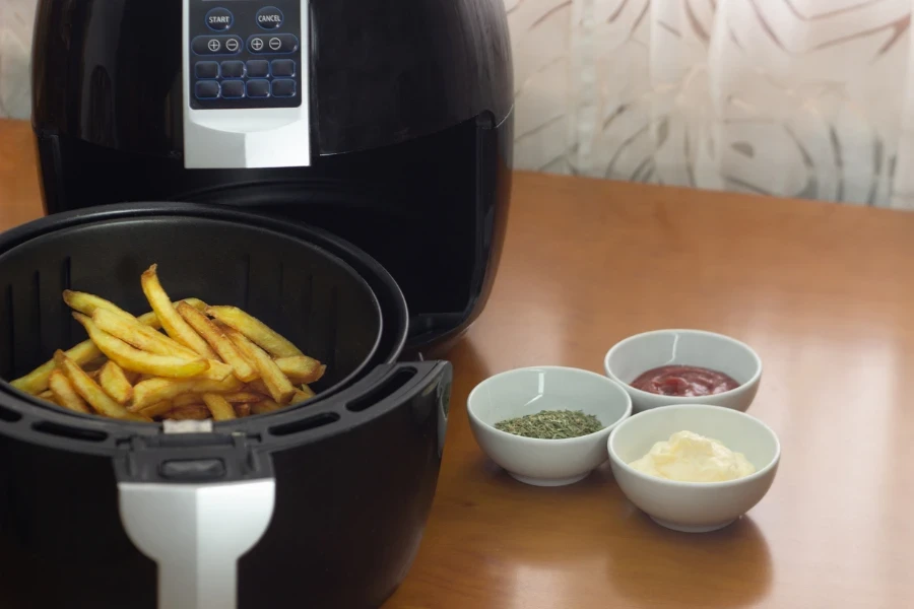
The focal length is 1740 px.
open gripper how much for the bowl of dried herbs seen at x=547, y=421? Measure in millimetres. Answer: Roughly 89 millimetres.
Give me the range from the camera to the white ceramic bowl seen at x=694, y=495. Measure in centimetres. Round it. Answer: Roughly 88 centimetres.
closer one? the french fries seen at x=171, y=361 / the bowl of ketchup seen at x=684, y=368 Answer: The french fries.
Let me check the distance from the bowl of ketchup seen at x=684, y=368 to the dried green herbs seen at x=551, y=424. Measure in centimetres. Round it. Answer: Roughly 11 centimetres.
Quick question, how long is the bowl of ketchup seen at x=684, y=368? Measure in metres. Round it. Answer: Roughly 0.09 metres.
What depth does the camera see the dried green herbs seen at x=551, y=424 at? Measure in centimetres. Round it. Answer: Roughly 96 centimetres.
